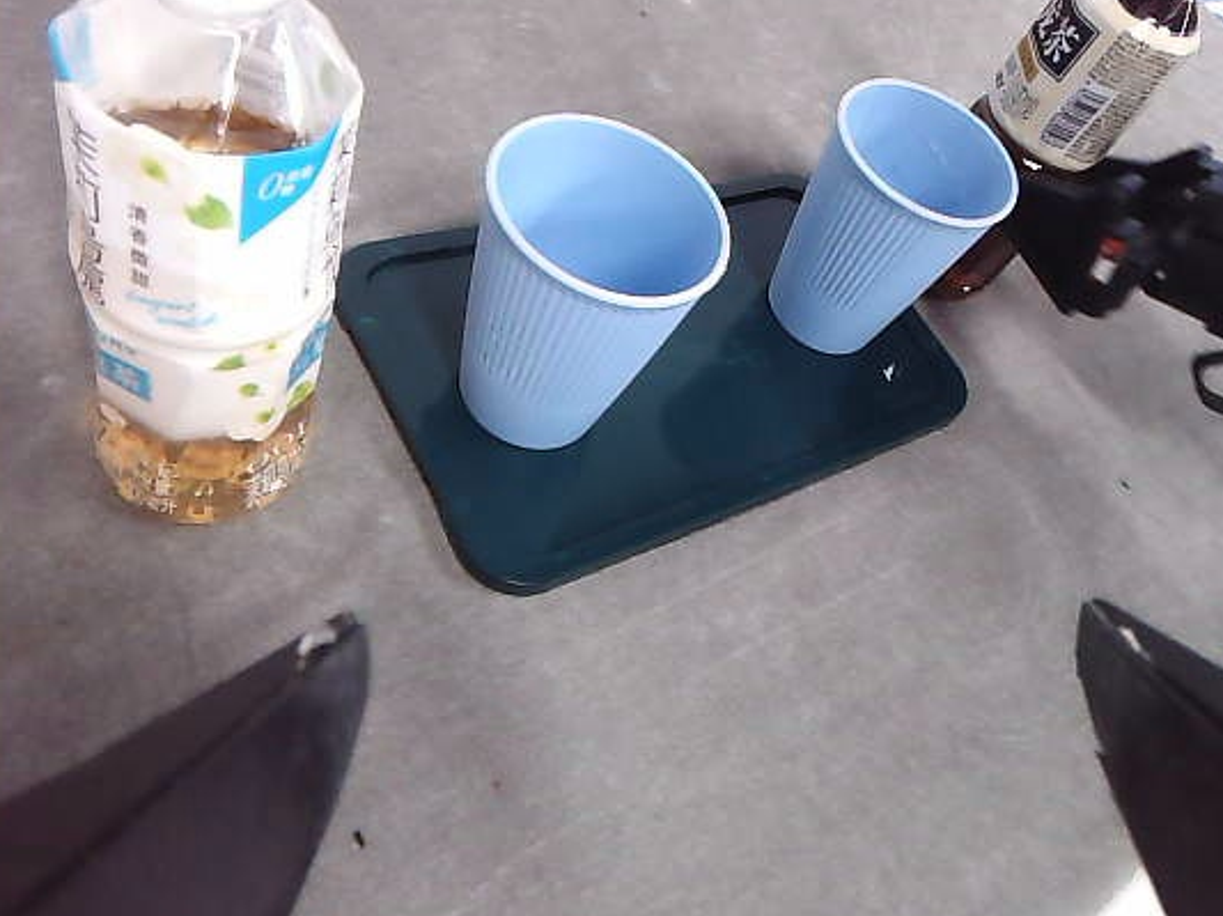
In the real world, how wide is the blue cup @ [916, 177]? No need to be exact.
7 cm
Report the point-to-point distance between the blue cup @ [916, 177] and the bottle @ [207, 86]. No need to be exact.
33 cm
Check the length of the blue cup @ [916, 177]. No need to be exact.
12 cm
Which is nearer to the camera, would you say: the bottle @ [207, 86] or the blue cup @ [916, 177]?
the bottle
